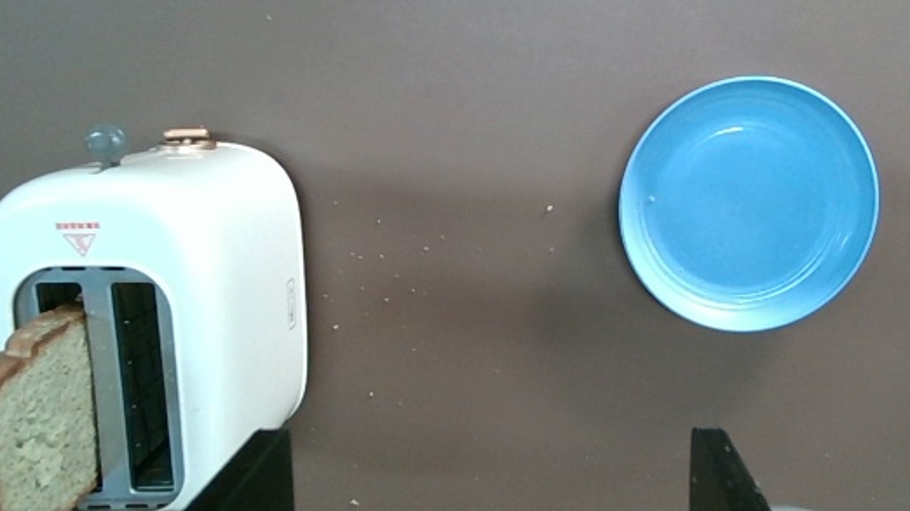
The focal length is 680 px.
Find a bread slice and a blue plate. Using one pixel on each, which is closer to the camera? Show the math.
Bread slice: pixel (35, 466), depth ≈ 34.7 cm
Blue plate: pixel (748, 196), depth ≈ 53.1 cm
Depths: 34.7 < 53.1
Closer to the camera: bread slice
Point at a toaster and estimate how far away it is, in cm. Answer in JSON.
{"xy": [175, 239], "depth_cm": 37.0}
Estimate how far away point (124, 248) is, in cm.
36.9
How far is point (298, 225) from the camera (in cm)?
51.5
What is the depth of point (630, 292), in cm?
54.9
